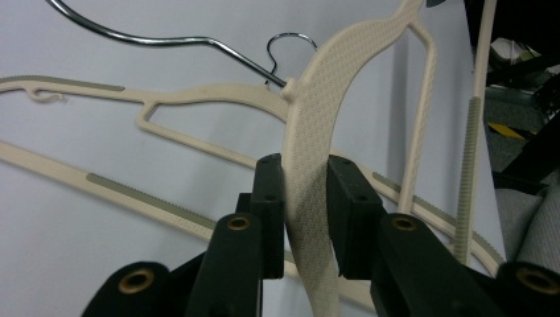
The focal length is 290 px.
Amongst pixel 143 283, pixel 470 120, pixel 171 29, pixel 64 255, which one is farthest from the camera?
pixel 171 29

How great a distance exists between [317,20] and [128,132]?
8.45 inches

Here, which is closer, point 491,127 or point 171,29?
point 171,29

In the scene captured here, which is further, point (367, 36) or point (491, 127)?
point (491, 127)

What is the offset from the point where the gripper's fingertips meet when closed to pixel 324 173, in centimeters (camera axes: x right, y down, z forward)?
(0.6, -0.2, -1.3)

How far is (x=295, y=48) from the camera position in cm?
27.4

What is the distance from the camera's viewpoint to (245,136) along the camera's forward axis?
0.218 meters

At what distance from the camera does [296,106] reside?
0.096 m

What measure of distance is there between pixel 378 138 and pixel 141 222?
18.0 cm

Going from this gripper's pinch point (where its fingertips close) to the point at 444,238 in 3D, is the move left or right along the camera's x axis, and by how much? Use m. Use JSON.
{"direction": "right", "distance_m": 0.100}

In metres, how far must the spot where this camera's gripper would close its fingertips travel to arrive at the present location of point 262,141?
0.108

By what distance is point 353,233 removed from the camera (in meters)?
0.075

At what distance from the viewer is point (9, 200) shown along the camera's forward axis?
0.591 ft

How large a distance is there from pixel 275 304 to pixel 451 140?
18.5 cm

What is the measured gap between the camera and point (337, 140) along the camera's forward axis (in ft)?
0.729

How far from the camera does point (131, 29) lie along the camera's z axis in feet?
0.882

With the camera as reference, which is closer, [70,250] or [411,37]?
[70,250]

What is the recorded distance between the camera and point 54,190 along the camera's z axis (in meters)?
0.185

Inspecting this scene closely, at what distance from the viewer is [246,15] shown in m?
0.293

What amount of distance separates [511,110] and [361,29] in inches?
52.77

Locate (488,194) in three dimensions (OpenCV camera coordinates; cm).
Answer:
(15.3, 2.7, 20.9)

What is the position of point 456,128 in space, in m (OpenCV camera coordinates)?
(0.147, -0.025, 0.239)

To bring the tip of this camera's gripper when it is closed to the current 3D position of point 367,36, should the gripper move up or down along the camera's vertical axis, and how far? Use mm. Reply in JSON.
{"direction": "up", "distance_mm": 57}

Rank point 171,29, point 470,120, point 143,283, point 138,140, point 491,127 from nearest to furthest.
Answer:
point 143,283 < point 138,140 < point 470,120 < point 171,29 < point 491,127

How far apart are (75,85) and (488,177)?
33.0 centimetres

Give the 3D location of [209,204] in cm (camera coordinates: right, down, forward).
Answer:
(-4.7, 3.0, 18.9)

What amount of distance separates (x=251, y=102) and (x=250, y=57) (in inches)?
2.24
